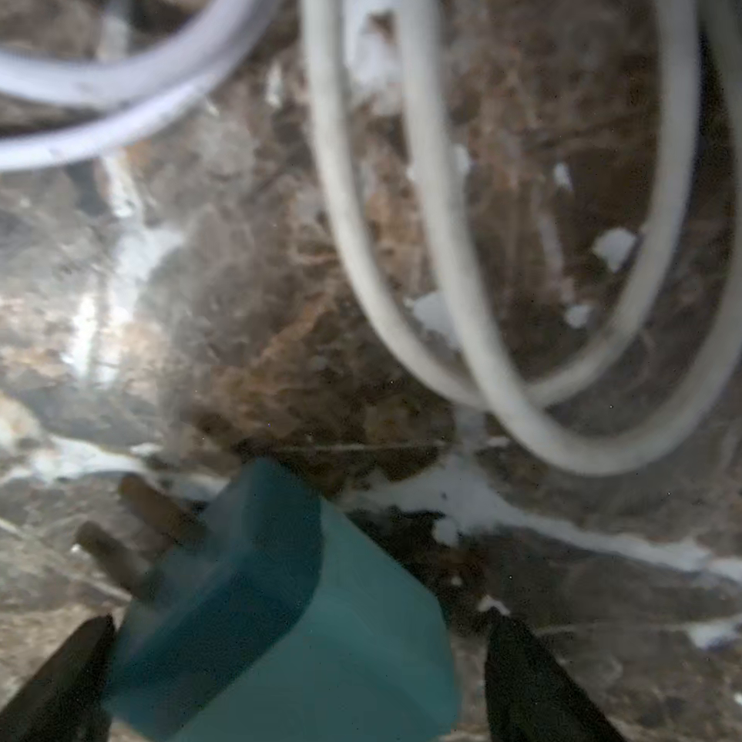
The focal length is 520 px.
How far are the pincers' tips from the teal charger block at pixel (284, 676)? 2.1 centimetres
